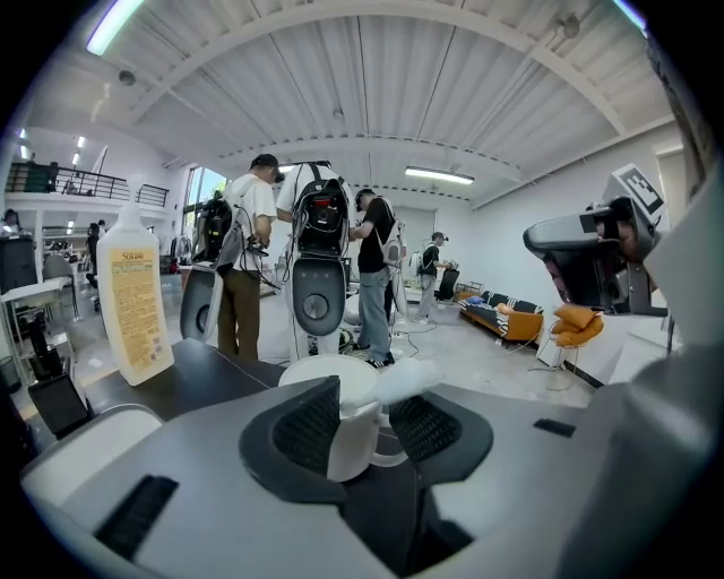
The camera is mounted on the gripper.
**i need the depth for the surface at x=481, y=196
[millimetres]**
In camera coordinates, the surface at x=481, y=196 has a depth of 3329 millimetres.

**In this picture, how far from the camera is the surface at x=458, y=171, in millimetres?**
The surface at x=458, y=171 lies at roughly 2607 millimetres from the camera.

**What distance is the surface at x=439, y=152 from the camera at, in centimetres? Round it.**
The depth of the surface at x=439, y=152 is 204 centimetres.

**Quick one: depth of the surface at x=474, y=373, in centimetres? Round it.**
The range from the camera to the surface at x=474, y=373 is 144 centimetres.

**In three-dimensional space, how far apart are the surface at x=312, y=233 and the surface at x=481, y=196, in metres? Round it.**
In the real scene, the surface at x=312, y=233 and the surface at x=481, y=196 are separated by 4.43 metres, point to point.

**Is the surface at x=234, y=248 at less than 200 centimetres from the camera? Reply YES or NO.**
YES

